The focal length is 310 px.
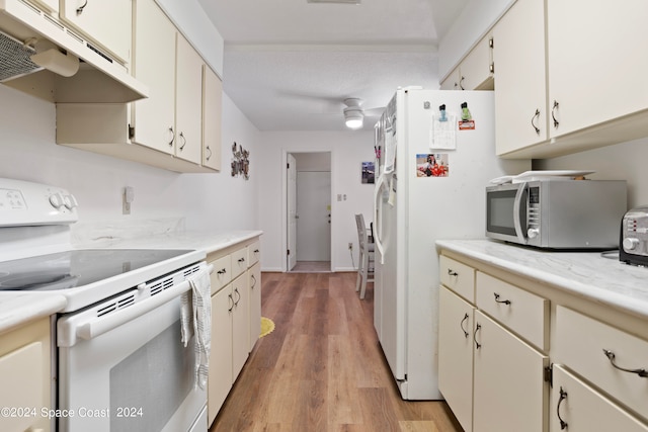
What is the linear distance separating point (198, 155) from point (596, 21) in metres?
1.96

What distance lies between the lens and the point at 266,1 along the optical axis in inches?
77.8

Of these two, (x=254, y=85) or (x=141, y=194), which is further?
(x=254, y=85)

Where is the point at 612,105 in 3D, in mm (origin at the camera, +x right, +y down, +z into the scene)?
(932, -357, 1014)

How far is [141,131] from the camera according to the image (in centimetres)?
133

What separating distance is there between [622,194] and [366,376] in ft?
5.38

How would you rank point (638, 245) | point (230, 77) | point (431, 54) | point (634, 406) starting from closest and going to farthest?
point (634, 406) → point (638, 245) → point (431, 54) → point (230, 77)

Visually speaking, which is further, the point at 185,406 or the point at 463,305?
the point at 463,305

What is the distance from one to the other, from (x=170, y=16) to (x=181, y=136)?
1.93 ft

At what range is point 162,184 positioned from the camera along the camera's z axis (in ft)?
6.89

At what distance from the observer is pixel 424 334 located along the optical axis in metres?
1.77

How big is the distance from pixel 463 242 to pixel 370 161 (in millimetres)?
3632

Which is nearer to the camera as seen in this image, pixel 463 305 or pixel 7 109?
pixel 7 109

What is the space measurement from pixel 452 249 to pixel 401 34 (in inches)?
68.9

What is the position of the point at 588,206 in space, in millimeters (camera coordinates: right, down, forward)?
(1068, -37, 1264)

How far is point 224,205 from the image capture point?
11.3ft

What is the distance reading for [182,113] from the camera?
5.68 feet

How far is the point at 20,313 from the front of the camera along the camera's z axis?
0.51 meters

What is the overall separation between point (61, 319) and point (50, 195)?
81 cm

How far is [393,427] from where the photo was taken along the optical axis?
1538 millimetres

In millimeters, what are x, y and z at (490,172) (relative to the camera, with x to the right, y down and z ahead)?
(944, -247, 1775)

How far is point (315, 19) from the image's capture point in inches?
85.4

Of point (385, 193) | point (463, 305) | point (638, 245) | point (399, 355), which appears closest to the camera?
point (638, 245)
